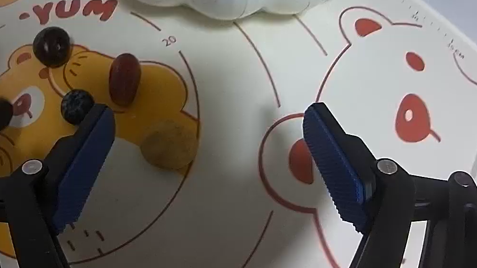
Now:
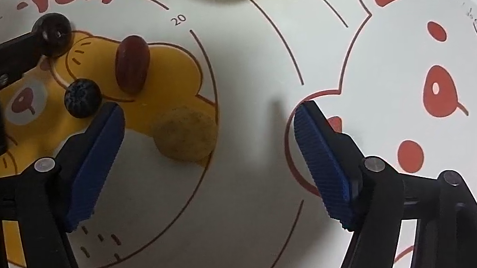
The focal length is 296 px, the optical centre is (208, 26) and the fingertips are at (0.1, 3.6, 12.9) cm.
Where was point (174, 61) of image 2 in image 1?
[163, 79]
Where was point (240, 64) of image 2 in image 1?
[223, 85]
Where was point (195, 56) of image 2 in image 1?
[182, 75]
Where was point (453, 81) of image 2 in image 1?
[427, 109]
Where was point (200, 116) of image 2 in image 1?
[182, 129]
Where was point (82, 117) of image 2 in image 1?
[76, 123]
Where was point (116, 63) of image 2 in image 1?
[110, 77]
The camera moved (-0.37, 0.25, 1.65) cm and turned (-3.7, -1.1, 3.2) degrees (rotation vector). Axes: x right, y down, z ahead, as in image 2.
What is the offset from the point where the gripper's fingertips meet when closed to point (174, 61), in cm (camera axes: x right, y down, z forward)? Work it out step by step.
Same point in image 1: (163, 79)
Lens distortion: small
Without the rotation = (163, 79) rotated by (3.7, 1.1, -3.2) degrees = (172, 62)
Disparity in x = 172 − 174 = -2 px, too small to triangulate
Depth by eye ≈ 16.9 cm
Right of the camera = (x − centre x) × depth ÷ focal length = (174 − 208) × 16.9 ÷ 296 = -1.9 cm
Down from the camera = (y − centre y) × depth ÷ focal length = (61 − 26) × 16.9 ÷ 296 = 2.0 cm
From the fingertips = (right, down, depth) − fingertips = (-1.9, 2.0, 16.9) − (0.1, 3.6, 12.9) = (-2.0, -1.6, 4.0) cm
Between the fingers? no
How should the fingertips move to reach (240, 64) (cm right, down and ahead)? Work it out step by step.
Same point in image 1: (223, 85)
Lens distortion: small
Without the rotation = (223, 85) rotated by (3.7, 1.1, -3.2) degrees = (231, 64)
Disparity in x = 231 − 240 = -9 px, too small to triangulate
Depth by eye ≈ 16.8 cm
Right of the camera = (x − centre x) × depth ÷ focal length = (240 − 208) × 16.8 ÷ 296 = 1.8 cm
Down from the camera = (y − centre y) × depth ÷ focal length = (64 − 26) × 16.8 ÷ 296 = 2.2 cm
From the fingertips = (right, down, depth) − fingertips = (1.8, 2.2, 16.8) − (0.1, 3.6, 12.9) = (1.7, -1.4, 3.9) cm
Between the fingers? no
